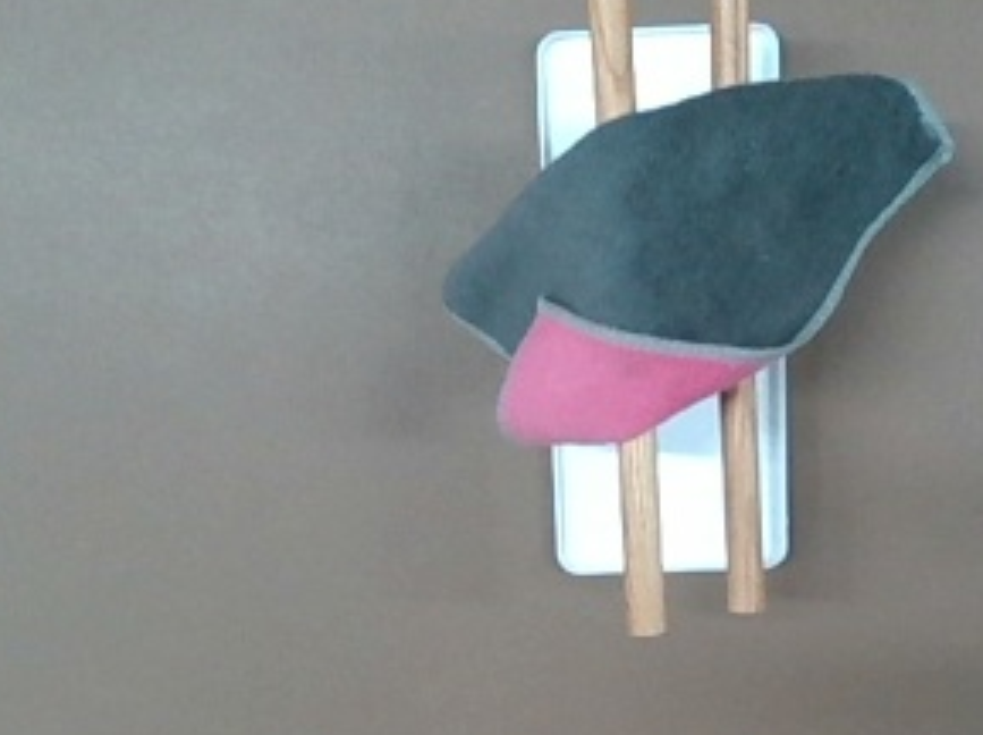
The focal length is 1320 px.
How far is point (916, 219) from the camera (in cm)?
58.8
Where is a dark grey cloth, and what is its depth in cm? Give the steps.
Position in the image: (709, 219)
Edge pixels: (476, 243), (896, 208)
Size in pixels = √((896 - 476)² + (243 - 208)²) = 421 px
Physical size ≈ 16.3 cm
Depth = focal length × physical size / size in pixels = 1320 × 16.3 / 421 = 51.1 cm
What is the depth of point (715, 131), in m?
0.467
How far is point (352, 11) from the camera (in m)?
0.579
